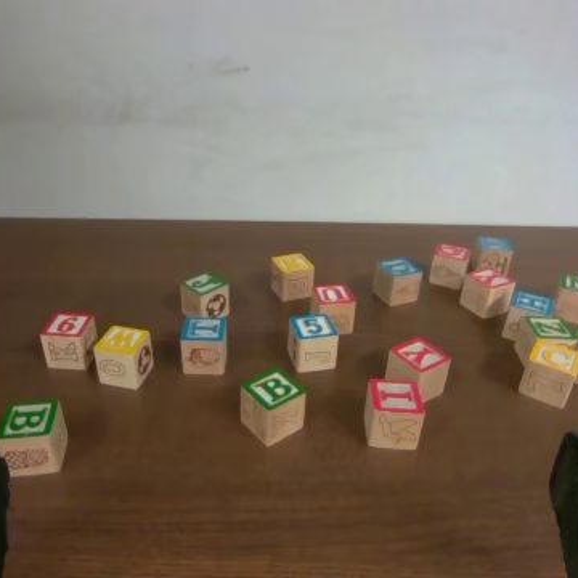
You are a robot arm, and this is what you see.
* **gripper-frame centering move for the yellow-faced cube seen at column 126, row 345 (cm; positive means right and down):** -9.6, 12.0
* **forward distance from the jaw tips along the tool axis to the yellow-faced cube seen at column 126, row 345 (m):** 0.235
